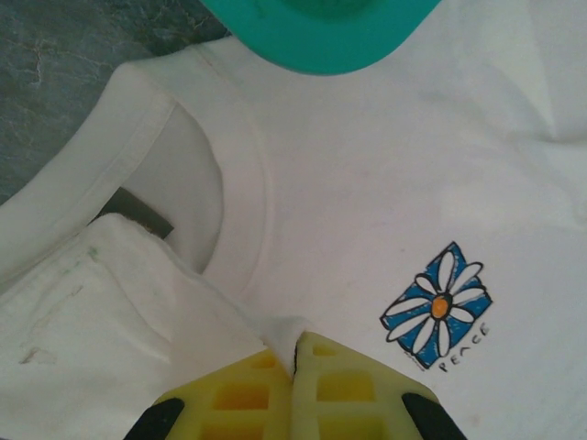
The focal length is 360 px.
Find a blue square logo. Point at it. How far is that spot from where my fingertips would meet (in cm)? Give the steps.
Where the fingertips would meet: pixel (293, 354), depth ≈ 9.4 cm
Blue square logo: pixel (438, 307), depth ≈ 26.0 cm
Ahead = object depth - fingertip depth = 26.0 - 9.4 = 16.6 cm
Right of the fingertips ≈ 10.7 cm
Down from the fingertips ≈ 2.8 cm
Distance = √(ahead² + right² + down²) = √(16.6² + 10.7² + 2.8²) = 19.9 cm
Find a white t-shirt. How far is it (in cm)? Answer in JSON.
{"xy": [367, 165], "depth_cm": 21.8}
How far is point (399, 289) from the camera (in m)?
0.247
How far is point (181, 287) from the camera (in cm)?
18.4
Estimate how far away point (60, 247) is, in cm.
17.7
